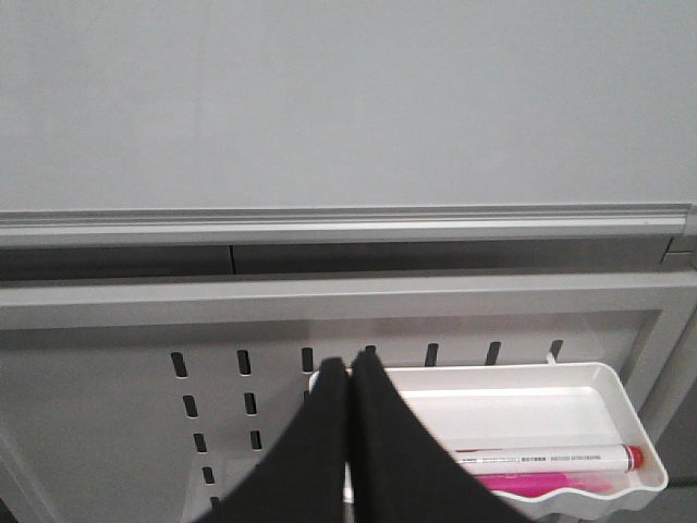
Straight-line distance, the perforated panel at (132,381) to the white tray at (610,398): 11.7 in.
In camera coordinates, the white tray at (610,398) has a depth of 12.9 in.
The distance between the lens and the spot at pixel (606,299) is 12.1 in.
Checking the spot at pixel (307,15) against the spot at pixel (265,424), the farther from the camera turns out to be the spot at pixel (265,424).
